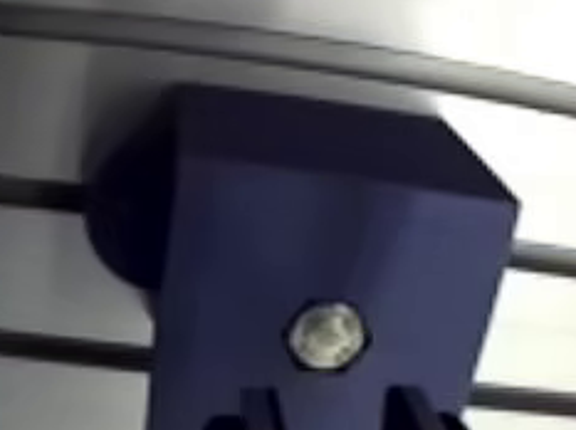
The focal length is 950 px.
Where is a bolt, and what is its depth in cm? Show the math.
Location: (327, 334)
Edges: (288, 336), (364, 336)
Span in the image = 364 - 288 = 76 px
Real span ≈ 1.7 cm
Depth = focal length · real span / span in the image = 950 · 1.7 / 76 = 21.2 cm
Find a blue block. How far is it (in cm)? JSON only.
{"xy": [236, 231], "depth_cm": 19.7}
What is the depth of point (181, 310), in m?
0.21
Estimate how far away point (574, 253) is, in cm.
27.8
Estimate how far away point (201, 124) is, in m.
0.21
